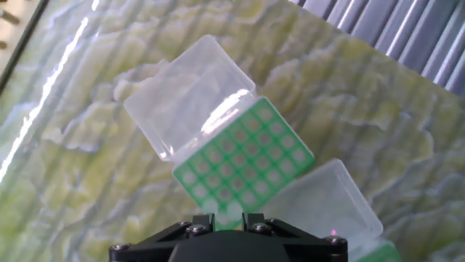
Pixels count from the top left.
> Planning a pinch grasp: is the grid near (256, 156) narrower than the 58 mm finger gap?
no
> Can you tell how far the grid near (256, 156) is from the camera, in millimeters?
approximately 329 mm
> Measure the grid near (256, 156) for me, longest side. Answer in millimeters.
approximately 119 mm
